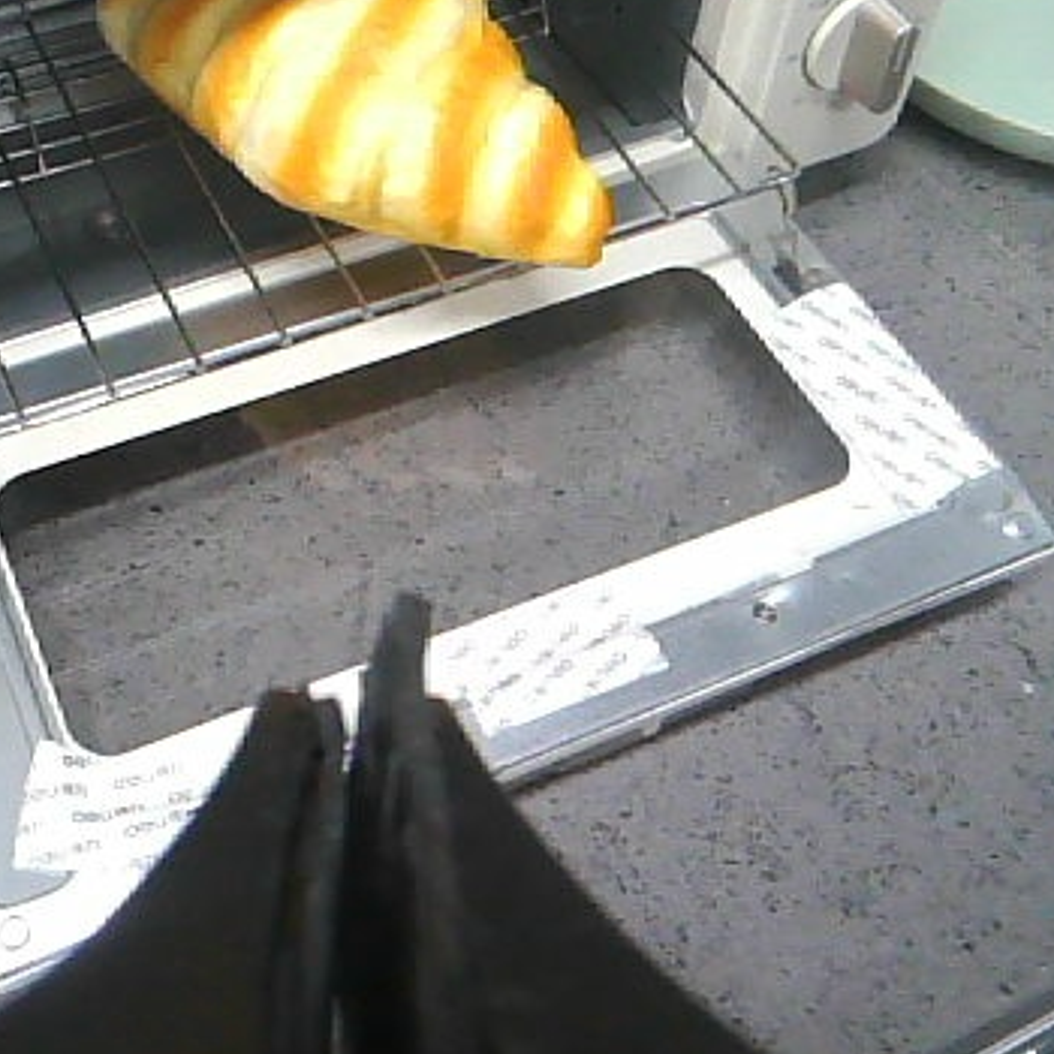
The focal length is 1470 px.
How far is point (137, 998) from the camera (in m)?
0.072
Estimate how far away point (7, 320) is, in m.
0.426
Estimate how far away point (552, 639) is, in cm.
36.5
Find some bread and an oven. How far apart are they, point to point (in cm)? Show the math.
Bread: pixel (362, 88), depth ~ 36.6 cm
Oven: pixel (149, 426), depth ~ 40.2 cm
Offset in the image plane ~ 10.1 cm
Depth offset = 40.2 - 36.6 = 3.6 cm
Distance = sqrt(offset in the image plane**2 + depth offset**2) = sqrt(10.1**2 + 3.6**2) = 10.7 cm
